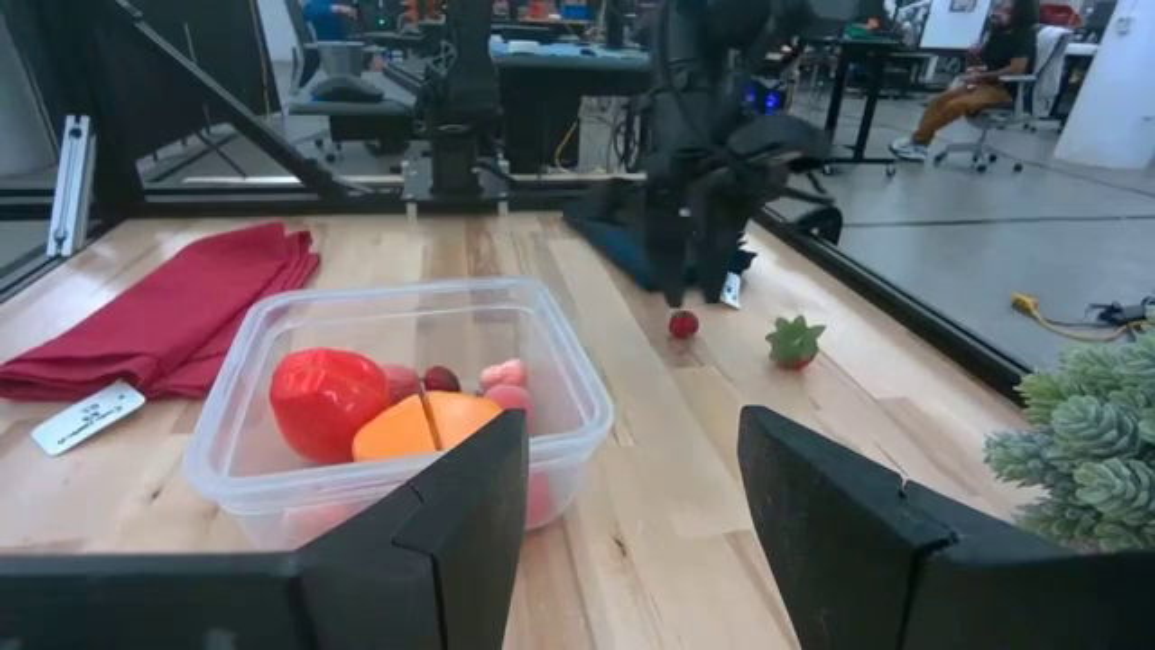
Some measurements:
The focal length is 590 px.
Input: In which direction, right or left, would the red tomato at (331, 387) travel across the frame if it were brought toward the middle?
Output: Right
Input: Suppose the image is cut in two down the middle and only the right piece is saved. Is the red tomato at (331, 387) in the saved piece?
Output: No
